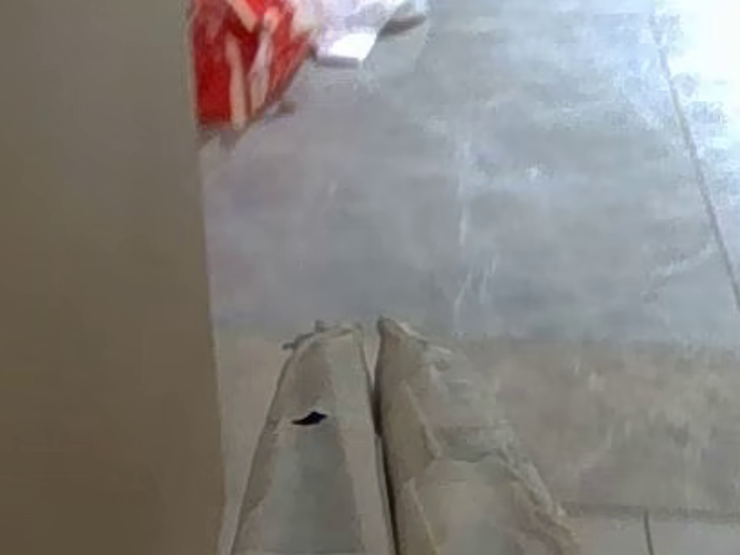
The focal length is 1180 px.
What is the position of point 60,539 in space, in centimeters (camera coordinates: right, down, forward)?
(-13.9, 11.7, 51.1)

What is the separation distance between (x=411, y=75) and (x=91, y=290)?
4.190 ft

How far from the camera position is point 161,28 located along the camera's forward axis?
0.77 metres

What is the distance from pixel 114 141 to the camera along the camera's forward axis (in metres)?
0.63

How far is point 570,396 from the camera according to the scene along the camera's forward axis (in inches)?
49.17

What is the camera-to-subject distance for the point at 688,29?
1.94 metres

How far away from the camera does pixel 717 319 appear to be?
4.456ft

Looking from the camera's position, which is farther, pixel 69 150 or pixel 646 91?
pixel 646 91

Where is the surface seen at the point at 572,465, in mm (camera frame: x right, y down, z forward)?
(196, 186, 1164)

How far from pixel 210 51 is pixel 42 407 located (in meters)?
1.19

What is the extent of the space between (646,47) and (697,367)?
73.6 cm

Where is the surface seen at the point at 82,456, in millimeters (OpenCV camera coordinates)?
(-138, 86, 551)

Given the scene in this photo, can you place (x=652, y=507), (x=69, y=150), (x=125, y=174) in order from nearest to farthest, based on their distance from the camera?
(x=69, y=150)
(x=125, y=174)
(x=652, y=507)

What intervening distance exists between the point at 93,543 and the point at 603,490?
2.211 ft

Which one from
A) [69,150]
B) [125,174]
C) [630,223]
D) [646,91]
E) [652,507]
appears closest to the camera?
[69,150]

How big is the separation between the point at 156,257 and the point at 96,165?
17.4cm

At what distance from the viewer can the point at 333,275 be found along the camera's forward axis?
1.41 meters

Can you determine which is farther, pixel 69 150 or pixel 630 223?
pixel 630 223

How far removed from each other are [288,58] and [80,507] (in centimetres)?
122.8

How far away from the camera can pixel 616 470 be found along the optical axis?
116.3cm

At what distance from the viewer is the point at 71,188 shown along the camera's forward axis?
1.756 feet

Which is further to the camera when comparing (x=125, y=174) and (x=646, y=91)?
(x=646, y=91)

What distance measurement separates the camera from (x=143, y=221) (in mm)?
711
